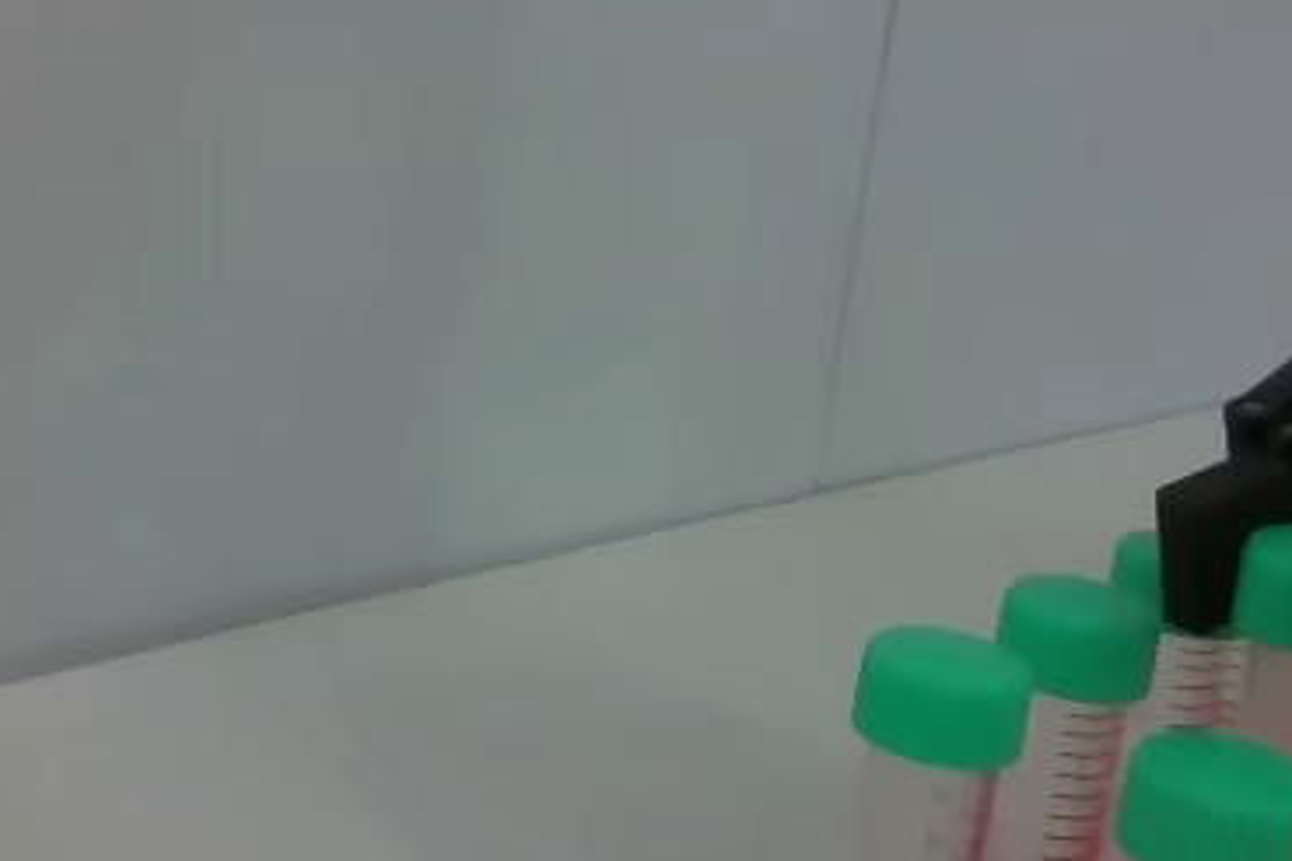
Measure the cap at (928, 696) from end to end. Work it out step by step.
Real size: about 2.0 cm
Endpoints: (860, 687), (1027, 710)
Size in the image = sqrt((1027 - 860)^2 + (710 - 687)^2) = 169 px
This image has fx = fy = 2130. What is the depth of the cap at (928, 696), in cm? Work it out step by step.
Depth = focal length * real size / size in the image = 2130 * 2.0 / 169 = 25.2 cm
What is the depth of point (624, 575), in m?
0.63
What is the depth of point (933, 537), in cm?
69.5
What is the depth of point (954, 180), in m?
0.72
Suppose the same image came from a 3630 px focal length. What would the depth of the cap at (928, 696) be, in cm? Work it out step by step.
Depth = focal length * real size / size in the image = 3630 * 2.0 / 169 = 43.0 cm
